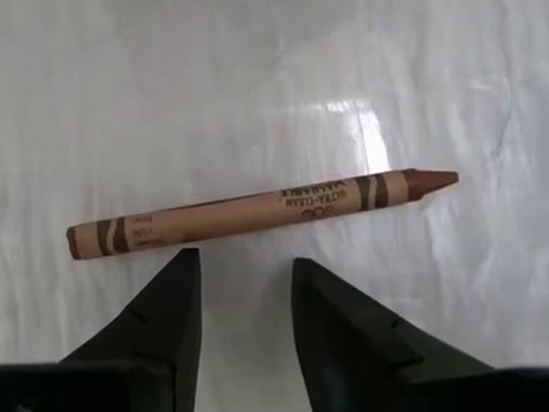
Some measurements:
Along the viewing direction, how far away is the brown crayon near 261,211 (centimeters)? 10.8 centimeters
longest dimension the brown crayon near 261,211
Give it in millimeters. 92 millimeters
